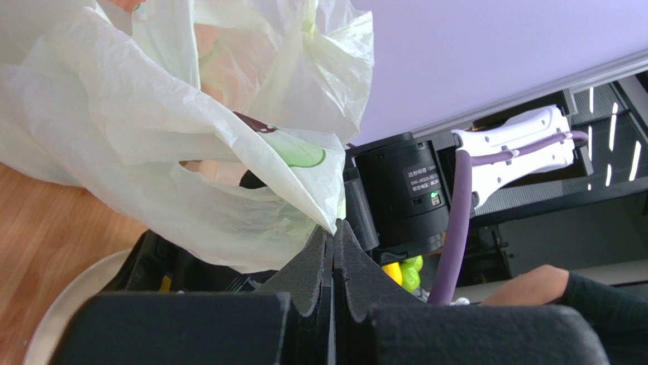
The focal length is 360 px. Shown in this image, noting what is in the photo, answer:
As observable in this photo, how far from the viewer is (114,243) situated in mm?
365

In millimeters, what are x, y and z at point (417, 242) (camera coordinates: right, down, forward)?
(63, 41, 243)

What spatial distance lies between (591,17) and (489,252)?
4687 mm

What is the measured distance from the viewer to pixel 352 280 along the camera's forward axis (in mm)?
86

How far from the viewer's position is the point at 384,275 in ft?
0.30

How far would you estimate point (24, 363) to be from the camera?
0.904 ft

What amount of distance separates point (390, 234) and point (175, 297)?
0.731ft

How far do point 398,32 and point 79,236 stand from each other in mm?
647

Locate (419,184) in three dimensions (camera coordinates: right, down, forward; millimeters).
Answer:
(65, 2, 245)

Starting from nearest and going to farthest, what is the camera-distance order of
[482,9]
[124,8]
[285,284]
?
[285,284] < [124,8] < [482,9]

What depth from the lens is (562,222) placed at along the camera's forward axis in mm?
4264

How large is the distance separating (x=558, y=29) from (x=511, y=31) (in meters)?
0.10

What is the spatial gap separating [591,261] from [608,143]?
135.0cm

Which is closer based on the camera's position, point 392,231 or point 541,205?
point 392,231

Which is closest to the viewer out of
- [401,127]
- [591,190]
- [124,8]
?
[124,8]

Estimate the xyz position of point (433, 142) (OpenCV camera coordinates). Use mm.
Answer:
(78, -28, 256)

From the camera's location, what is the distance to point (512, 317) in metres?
0.03

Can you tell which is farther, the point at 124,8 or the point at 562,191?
the point at 562,191

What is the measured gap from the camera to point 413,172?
0.24m

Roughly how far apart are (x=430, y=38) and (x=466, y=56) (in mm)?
97

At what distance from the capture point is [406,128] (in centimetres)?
94.6

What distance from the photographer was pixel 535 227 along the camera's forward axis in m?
4.42

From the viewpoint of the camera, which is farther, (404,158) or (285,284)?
(404,158)
